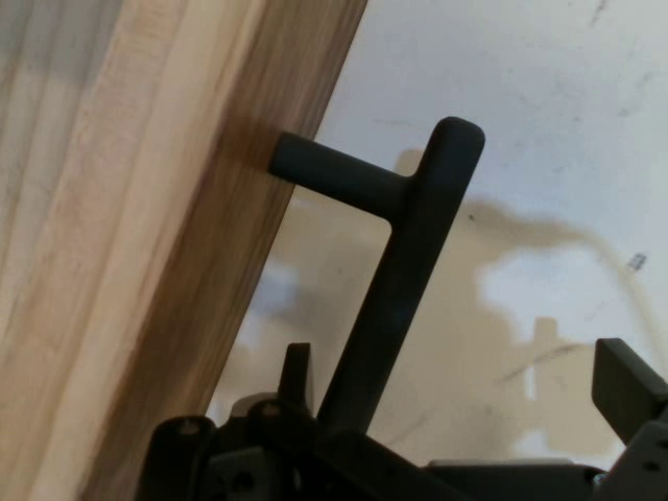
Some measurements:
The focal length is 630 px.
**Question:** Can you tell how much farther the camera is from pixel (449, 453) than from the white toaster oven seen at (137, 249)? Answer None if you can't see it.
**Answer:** None

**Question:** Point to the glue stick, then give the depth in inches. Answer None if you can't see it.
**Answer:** None

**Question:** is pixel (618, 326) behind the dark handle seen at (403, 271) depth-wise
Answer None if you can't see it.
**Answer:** yes

